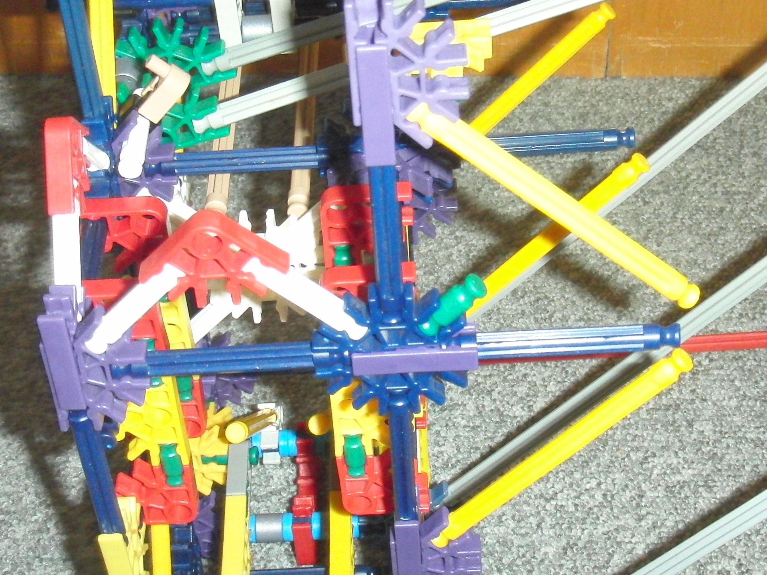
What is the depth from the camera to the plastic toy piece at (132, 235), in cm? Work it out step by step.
Edges: (81, 216), (166, 216)
Actual size parallel to the image plane ≈ 2.2 cm
Size in pixels = 166 - 81 = 85 px
Focal length ≈ 1510 px
Depth = focal length * actual size / size in pixels = 1510 * 2.2 / 85 = 39.1 cm
